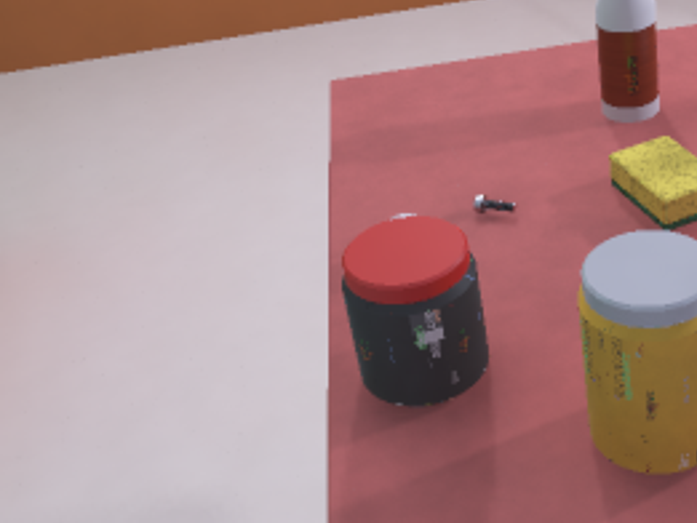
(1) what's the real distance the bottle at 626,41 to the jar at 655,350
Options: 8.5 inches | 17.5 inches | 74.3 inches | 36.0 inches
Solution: 17.5 inches
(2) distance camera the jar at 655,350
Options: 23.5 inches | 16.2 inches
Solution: 23.5 inches
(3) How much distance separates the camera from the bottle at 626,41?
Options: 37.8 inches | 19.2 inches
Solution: 37.8 inches
